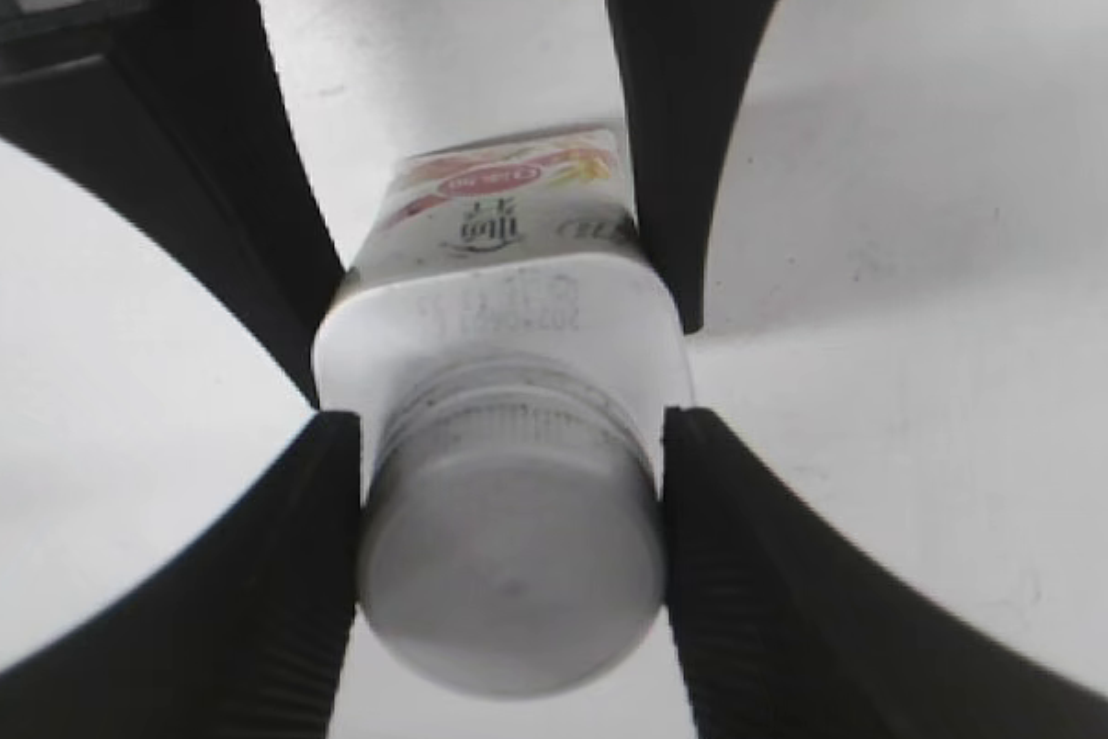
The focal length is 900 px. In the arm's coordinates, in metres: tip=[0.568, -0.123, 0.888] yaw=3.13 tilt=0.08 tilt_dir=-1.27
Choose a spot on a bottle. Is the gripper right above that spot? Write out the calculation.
Bottle: pixel (502, 339)
Where the gripper would land: (515, 481)
Gap right in the picture ≈ -0.002 m
Gap up in the picture ≈ 0.016 m
Picture right, in the arm's axes = (cos(yaw), sin(yaw)) = (cos(3.13), sin(3.13)) = (-1.000, 0.012)
Picture up, in the arm's axes = (-sin(yaw), cos(yaw)) = (-0.012, -1.000)
Move = gap right · picture right + gap up · picture up = -0.002 · (-1.000, 0.012) + 0.016 · (-0.012, -1.000) = (0.002, -0.016) m
New position = tip + move = (0.568, -0.123) + (0.002, -0.016) = (0.570, -0.139) m
Distance to move = √(0.002² + (-0.016)²) = 0.016 m
Lined up (within 0.02 m)? 0.016 < 0.02, so yes
